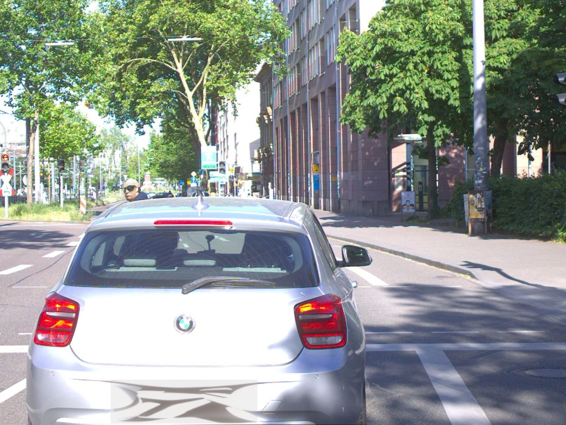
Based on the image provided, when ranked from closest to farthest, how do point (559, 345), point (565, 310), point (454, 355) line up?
point (454, 355) → point (559, 345) → point (565, 310)

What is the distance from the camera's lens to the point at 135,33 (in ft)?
260

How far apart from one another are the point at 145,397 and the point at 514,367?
526 centimetres

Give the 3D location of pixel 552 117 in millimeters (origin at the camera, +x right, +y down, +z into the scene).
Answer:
(8053, -2825, 36390)

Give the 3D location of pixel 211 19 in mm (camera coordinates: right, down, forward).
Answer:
(-4671, -12575, 79354)

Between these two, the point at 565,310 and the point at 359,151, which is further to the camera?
the point at 359,151

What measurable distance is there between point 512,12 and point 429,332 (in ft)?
83.6

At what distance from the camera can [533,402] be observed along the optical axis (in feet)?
28.1

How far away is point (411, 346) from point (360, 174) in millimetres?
52056

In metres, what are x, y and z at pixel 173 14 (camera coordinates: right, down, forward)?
(-6.94, -12.37, 76.32)

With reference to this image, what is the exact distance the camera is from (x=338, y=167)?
75.8 meters

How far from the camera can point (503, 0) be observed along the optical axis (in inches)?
1440

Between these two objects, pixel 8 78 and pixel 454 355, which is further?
pixel 8 78

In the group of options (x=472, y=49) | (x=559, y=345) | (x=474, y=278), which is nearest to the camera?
(x=559, y=345)

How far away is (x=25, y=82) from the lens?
61.3 meters

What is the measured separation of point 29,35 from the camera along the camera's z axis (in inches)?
2289

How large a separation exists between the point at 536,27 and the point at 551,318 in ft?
77.5

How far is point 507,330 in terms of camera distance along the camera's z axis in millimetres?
13016

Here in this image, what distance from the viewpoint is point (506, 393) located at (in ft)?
29.0

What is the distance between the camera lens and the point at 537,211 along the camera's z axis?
32.1 m

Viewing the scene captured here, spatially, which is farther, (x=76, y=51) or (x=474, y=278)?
(x=76, y=51)

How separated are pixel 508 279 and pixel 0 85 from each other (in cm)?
4595

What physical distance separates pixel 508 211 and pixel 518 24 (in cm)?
622
